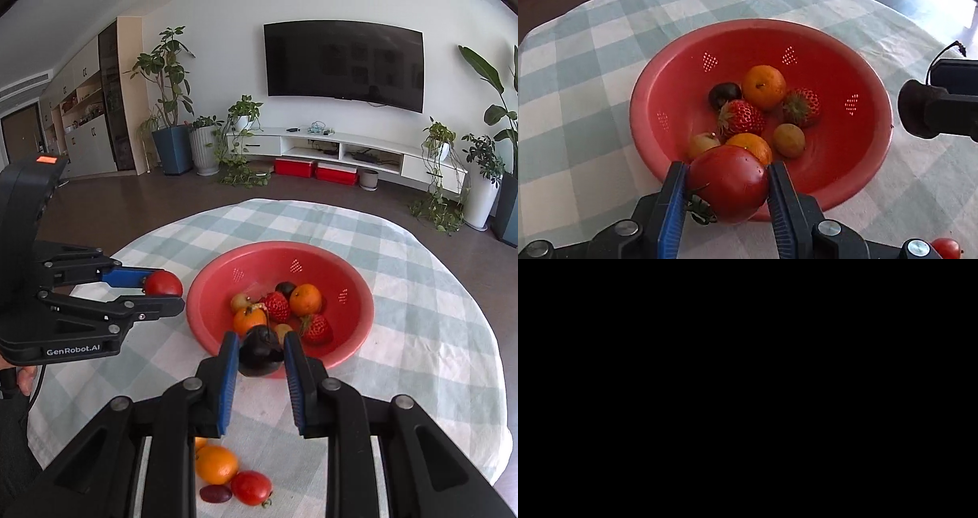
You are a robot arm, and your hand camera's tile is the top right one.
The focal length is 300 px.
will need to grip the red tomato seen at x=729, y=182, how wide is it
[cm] 2.9 cm.
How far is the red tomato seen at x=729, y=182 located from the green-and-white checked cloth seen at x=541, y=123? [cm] 25.4 cm.
